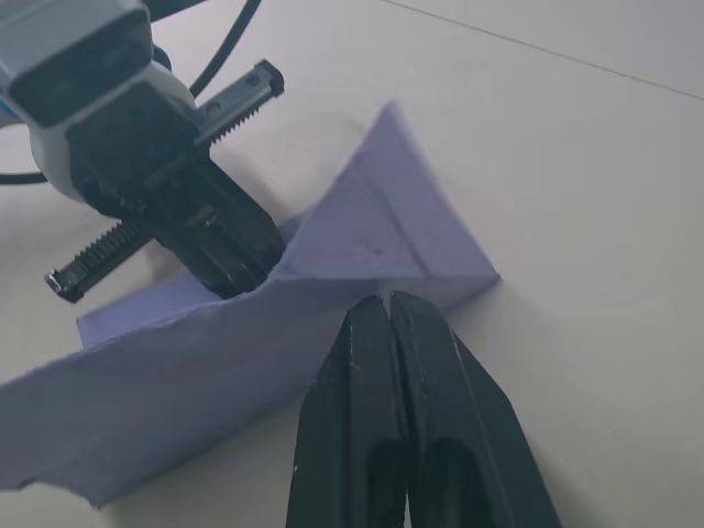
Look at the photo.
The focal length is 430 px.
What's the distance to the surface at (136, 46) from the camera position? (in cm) 12.4 cm, roughly.
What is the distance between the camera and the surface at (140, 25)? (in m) Maybe 0.120 m.
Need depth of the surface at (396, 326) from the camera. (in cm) Around 7.8 cm.
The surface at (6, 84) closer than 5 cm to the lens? nope
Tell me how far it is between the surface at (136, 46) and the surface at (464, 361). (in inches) It comes to 4.9 in.
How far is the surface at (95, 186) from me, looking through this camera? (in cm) Roughly 14.0 cm.
